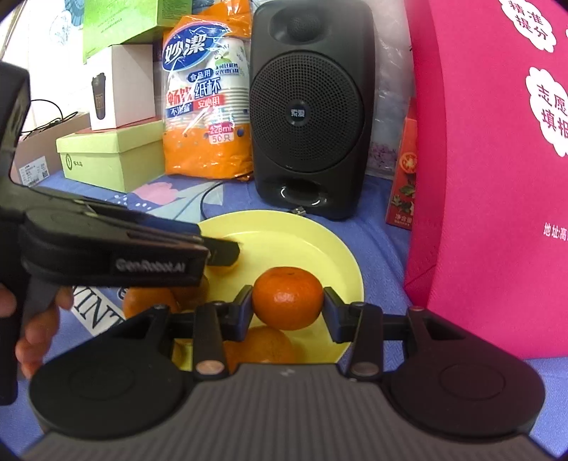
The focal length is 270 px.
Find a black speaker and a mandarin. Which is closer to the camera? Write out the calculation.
Black speaker: pixel (312, 50), depth ≈ 20.6 cm
Mandarin: pixel (287, 295), depth ≈ 11.8 cm
Compare the depths: 11.8 < 20.6
Closer to the camera: mandarin
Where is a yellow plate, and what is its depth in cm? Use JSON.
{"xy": [273, 239], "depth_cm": 26.7}
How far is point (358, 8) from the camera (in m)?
0.172
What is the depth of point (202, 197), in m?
0.317
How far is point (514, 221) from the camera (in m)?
0.125
